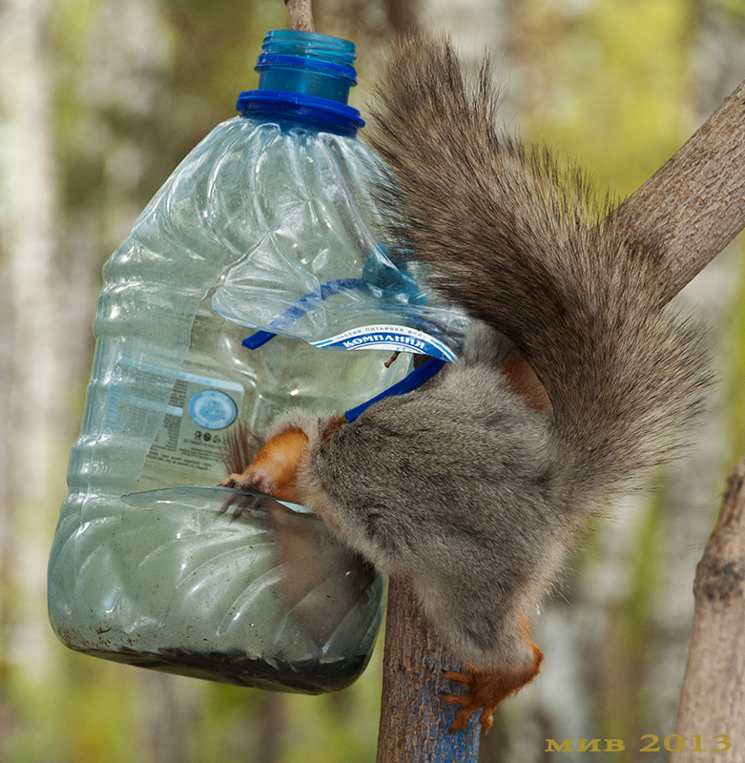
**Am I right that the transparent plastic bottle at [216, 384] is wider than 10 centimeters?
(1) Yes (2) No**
1

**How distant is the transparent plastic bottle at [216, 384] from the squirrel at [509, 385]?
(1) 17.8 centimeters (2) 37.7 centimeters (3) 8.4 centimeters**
1

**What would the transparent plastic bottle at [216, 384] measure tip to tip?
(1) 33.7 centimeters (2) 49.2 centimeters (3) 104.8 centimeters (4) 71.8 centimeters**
1

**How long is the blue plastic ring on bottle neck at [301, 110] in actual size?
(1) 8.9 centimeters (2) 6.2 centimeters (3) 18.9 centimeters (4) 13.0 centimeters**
2

